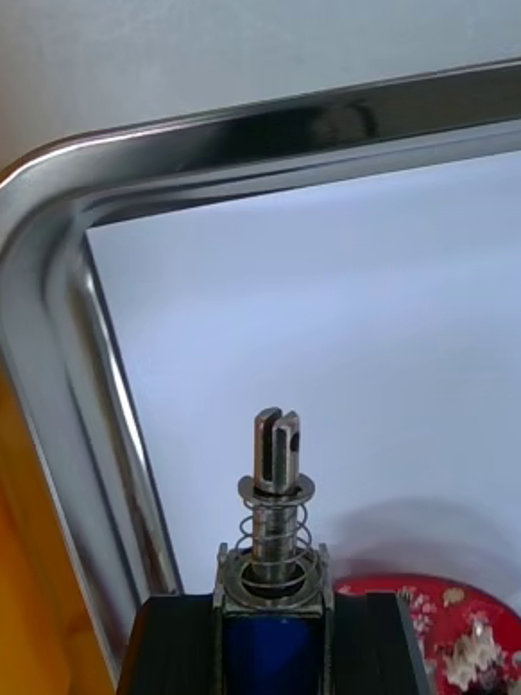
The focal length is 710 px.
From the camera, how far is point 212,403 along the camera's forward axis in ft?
0.63

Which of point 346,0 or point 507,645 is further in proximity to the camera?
point 507,645

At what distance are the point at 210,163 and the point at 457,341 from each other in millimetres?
87

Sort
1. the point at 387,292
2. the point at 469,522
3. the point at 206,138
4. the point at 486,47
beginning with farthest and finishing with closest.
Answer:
the point at 469,522, the point at 387,292, the point at 486,47, the point at 206,138

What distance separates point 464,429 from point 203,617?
118 mm

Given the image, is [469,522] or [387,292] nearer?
[387,292]

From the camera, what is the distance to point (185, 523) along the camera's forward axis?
0.681 ft

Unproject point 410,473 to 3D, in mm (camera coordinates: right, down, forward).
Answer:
(43, 36, 204)

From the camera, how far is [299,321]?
0.18m

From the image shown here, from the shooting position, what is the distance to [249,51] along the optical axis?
159 mm

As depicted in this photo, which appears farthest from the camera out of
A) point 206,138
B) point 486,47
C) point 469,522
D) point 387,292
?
point 469,522

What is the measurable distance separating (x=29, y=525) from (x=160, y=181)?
0.09 m

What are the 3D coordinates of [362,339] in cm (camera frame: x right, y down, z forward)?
(2.7, -0.2, 18.7)

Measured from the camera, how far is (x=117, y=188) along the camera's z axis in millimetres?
142

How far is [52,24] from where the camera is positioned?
0.15 m

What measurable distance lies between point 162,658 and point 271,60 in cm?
12.7

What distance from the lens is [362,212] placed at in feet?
0.57

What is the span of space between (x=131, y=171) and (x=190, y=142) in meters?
0.01

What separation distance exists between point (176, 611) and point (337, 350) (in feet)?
0.32

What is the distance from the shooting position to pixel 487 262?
0.18m

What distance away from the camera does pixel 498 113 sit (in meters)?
0.14

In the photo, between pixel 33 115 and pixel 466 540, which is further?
pixel 466 540

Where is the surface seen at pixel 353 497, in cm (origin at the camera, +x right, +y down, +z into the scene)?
(2.7, 4.3, 20.6)
